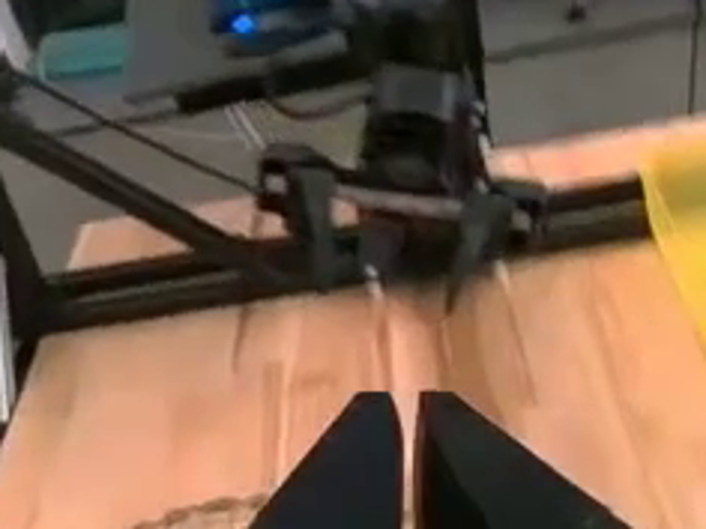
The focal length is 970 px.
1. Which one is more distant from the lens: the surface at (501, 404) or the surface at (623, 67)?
surface at (623, 67)
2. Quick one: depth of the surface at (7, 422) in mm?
789
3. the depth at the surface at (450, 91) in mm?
623
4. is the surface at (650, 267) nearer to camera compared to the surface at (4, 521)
nope
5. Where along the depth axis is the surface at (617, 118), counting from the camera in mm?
2592
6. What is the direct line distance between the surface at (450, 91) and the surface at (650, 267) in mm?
292
